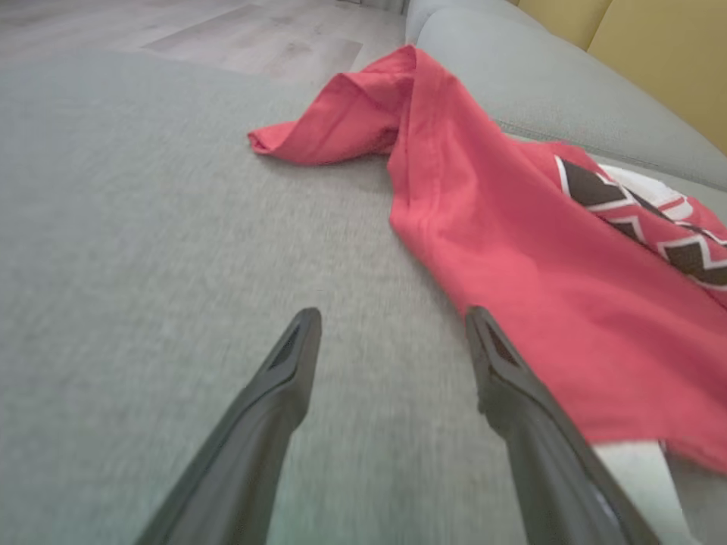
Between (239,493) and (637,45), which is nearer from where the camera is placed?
(239,493)

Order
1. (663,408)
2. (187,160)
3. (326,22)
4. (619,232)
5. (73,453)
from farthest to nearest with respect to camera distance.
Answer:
(326,22) → (187,160) → (619,232) → (663,408) → (73,453)

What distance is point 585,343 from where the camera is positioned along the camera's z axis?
0.143 m

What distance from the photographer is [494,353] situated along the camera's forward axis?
0.085m

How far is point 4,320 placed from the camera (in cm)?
12.8

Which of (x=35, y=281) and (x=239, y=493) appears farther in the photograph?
(x=35, y=281)

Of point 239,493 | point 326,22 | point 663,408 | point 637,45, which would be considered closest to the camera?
point 239,493

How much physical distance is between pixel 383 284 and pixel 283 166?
4.02 inches

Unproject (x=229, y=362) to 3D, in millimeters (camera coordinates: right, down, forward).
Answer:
(-45, 31, 128)

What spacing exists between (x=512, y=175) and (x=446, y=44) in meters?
0.846

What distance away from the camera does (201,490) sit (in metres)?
0.057

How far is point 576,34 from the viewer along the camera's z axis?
141.5 cm

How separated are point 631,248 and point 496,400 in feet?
0.433

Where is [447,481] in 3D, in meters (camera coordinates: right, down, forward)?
(0.026, 0.066, 0.112)

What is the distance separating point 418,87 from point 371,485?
0.601ft

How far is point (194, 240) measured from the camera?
16.5 centimetres

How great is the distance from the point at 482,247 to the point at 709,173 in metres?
0.628

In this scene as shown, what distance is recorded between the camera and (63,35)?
1.349 meters

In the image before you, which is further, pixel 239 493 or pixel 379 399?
pixel 379 399

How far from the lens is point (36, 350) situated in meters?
0.122

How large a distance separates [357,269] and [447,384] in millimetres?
64

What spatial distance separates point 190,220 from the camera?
17.4cm

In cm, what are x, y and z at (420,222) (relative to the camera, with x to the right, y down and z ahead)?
(2.7, -2.4, 17.7)
